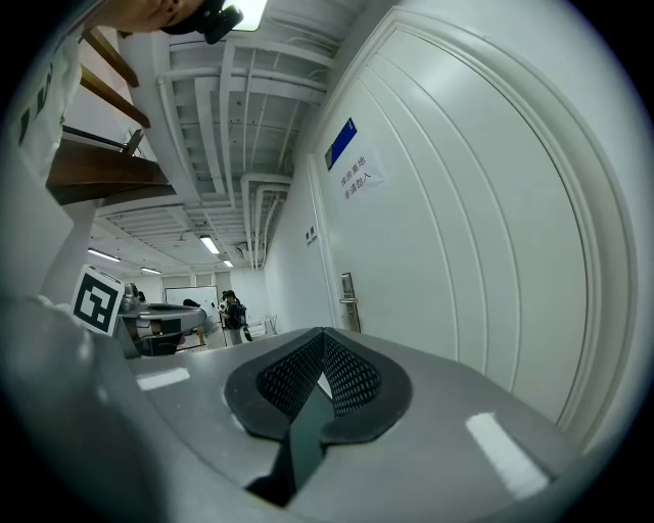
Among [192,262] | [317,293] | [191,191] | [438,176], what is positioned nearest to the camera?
[438,176]

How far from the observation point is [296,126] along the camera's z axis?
1179 mm

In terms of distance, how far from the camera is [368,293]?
612mm

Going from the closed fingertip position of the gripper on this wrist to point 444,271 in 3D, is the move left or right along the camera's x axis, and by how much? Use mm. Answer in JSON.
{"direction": "right", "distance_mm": 304}

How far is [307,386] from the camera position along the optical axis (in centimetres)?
8.4

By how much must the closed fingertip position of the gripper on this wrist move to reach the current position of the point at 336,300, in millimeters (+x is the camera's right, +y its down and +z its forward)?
(58, 183, 738)

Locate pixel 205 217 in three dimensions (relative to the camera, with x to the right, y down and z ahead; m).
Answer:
(-1.999, -0.685, 2.112)

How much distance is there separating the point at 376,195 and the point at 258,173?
1333 mm

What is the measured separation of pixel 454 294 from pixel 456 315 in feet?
0.18

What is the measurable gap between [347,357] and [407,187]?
482mm

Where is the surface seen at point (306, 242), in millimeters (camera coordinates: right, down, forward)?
(-175, -131, 1241)

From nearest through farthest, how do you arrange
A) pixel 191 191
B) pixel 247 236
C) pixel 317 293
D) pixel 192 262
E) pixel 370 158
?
pixel 370 158 → pixel 317 293 → pixel 191 191 → pixel 247 236 → pixel 192 262

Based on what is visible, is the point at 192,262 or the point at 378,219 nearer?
the point at 378,219

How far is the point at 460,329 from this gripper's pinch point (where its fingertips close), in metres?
0.41

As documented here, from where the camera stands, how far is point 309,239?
1.15 metres

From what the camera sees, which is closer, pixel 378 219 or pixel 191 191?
pixel 378 219

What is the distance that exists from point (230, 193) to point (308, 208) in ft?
3.63

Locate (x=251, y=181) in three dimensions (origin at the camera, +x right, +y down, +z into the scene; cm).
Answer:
(-81.6, -83.6, 146.9)

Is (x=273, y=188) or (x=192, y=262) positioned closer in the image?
(x=273, y=188)

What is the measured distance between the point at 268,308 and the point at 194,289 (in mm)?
1844

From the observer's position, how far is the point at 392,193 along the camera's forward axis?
45.9 cm

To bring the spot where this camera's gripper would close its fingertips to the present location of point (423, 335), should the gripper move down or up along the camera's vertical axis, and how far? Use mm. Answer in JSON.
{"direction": "down", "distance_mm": 179}

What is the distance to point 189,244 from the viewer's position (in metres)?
2.66

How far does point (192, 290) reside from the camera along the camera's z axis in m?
2.87

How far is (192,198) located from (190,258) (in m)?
2.49

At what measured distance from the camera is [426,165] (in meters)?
0.34

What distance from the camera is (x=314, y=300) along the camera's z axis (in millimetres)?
1176
